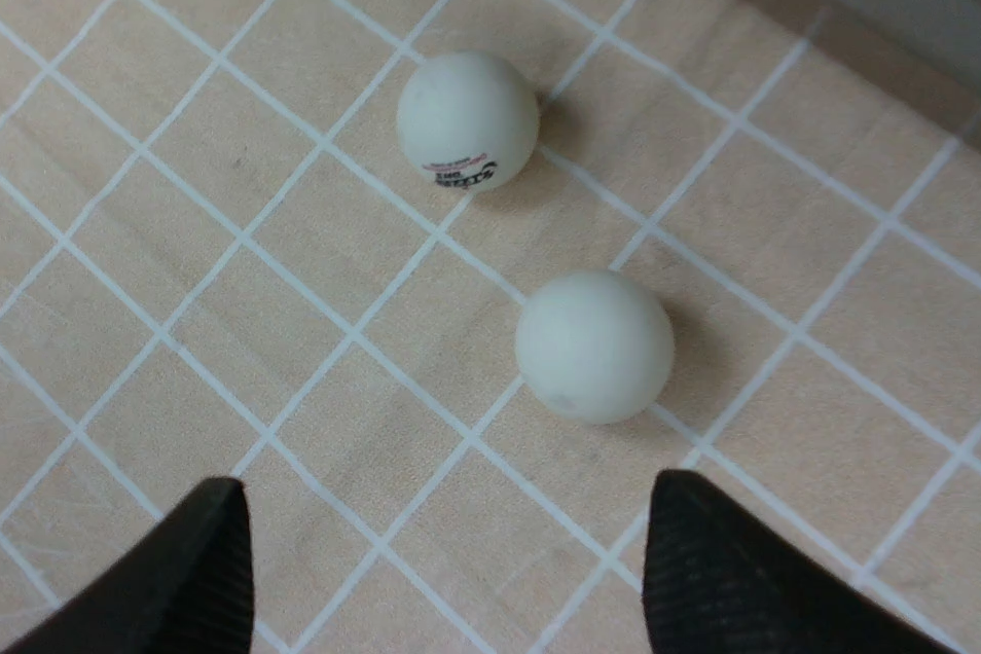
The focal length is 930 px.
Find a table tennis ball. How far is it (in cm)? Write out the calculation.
Location: (469, 112)
Opposite edges: (397, 120), (538, 120)
Apparent span = 538 − 397 = 141 px
True span ≈ 3.8 cm
Depth = focal length × true span / apparent span = 930 × 3.8 / 141 = 25.1 cm
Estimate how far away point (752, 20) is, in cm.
27.2
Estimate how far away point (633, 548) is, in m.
0.246
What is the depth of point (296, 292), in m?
0.284
